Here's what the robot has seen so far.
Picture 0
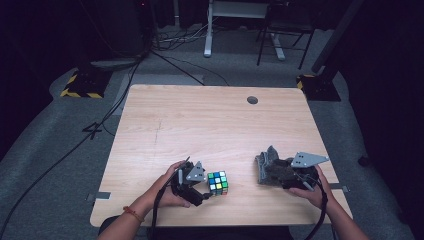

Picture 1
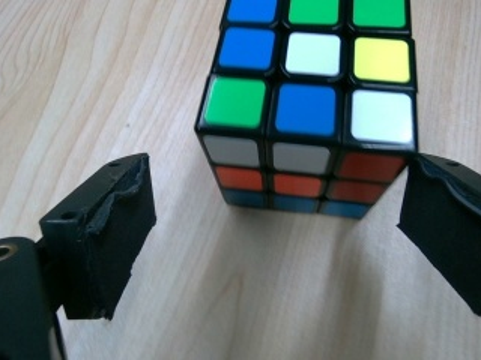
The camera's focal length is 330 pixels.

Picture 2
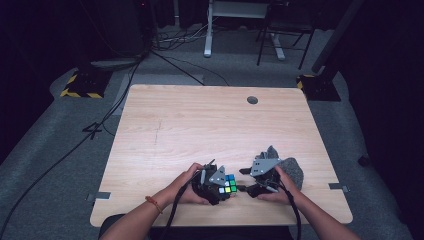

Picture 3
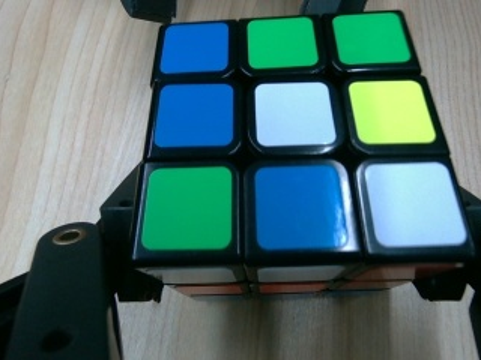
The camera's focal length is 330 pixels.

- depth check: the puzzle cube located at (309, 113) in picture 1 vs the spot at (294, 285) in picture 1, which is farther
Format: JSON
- {"value": "spot at (294, 285) in picture 1"}
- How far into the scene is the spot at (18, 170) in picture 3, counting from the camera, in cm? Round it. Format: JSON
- {"value_cm": 13}
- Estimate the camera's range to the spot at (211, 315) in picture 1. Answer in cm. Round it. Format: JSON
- {"value_cm": 12}
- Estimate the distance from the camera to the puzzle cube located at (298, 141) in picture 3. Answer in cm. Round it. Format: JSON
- {"value_cm": 5}
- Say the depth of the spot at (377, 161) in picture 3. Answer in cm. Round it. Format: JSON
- {"value_cm": 5}
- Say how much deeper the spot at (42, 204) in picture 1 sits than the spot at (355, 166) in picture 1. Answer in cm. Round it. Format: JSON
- {"value_cm": 6}
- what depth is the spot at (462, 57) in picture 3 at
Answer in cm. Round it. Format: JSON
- {"value_cm": 13}
